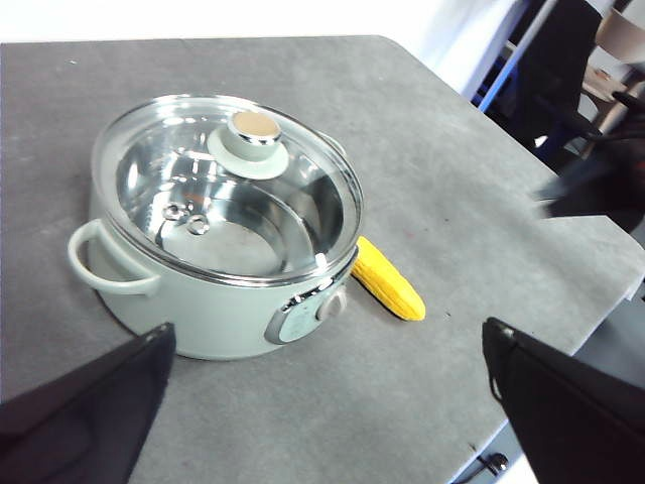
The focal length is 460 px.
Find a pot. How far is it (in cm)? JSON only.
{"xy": [220, 232], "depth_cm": 52.3}
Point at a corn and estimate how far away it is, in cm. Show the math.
Pixel: (375, 271)
Opposite edges: (373, 295), (397, 271)
Span in the image = √((397 - 373)² + (295 - 271)²) = 34 px
Real span ≈ 3.9 cm
Depth = focal length × real span / span in the image = 460 × 3.9 / 34 = 52.8 cm
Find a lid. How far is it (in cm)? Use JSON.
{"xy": [225, 189], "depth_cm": 51.6}
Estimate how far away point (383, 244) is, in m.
0.625
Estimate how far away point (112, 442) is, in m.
0.099
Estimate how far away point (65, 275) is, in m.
0.444
